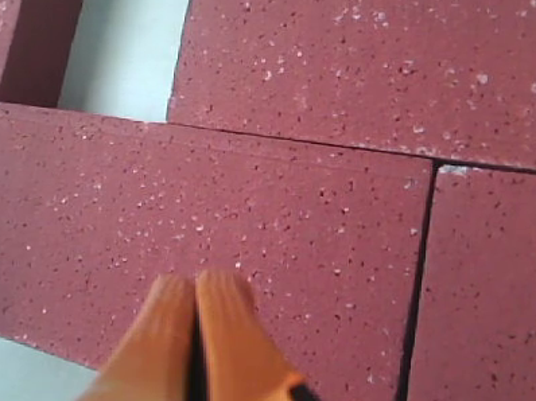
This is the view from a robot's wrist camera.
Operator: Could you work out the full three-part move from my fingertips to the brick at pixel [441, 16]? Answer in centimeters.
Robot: The end effector reaches the brick at pixel [441, 16] with its fingertips after moving 10.0 centimeters to the right, 2.7 centimeters up and 17.1 centimeters forward.
